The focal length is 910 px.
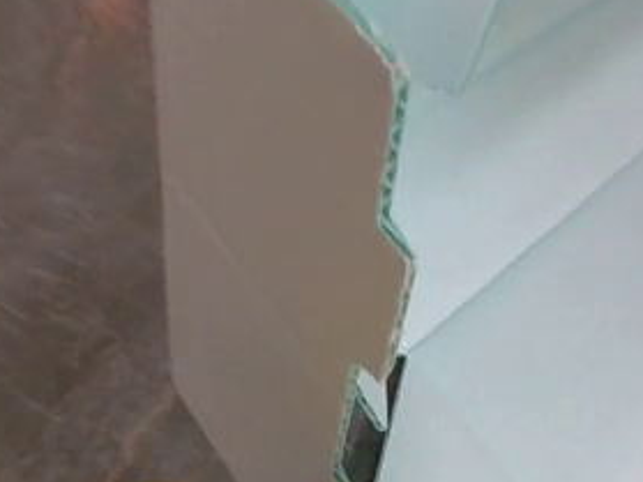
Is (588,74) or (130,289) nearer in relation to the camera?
(130,289)

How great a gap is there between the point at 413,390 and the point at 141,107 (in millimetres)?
81

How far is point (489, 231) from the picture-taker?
8.10 inches

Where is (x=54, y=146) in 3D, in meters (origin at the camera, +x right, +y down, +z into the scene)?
(-0.052, -0.019, 0.180)

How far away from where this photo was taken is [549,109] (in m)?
0.23

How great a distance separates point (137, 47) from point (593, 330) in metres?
0.12

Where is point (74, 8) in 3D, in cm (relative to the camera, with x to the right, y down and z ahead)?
(-5.2, -5.0, 19.6)

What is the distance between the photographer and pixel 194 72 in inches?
3.65

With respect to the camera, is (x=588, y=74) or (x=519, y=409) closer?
(x=519, y=409)

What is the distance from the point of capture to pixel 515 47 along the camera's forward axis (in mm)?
234

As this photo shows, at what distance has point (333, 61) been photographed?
70 mm

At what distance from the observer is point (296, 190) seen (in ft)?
0.28

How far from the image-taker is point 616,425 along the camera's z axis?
0.19 meters

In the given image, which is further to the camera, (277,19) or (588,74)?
(588,74)

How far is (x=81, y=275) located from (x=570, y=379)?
104 mm

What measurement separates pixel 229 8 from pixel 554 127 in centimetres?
16.2

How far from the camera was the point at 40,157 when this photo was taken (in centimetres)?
17.8

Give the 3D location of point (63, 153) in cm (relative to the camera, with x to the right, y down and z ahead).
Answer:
(-5.0, -1.7, 18.0)

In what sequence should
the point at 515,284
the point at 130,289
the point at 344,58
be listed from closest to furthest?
the point at 344,58, the point at 130,289, the point at 515,284

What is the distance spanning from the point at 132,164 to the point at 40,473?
6.2cm

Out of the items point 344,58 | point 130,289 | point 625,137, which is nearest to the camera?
point 344,58

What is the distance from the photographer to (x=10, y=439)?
0.15 m
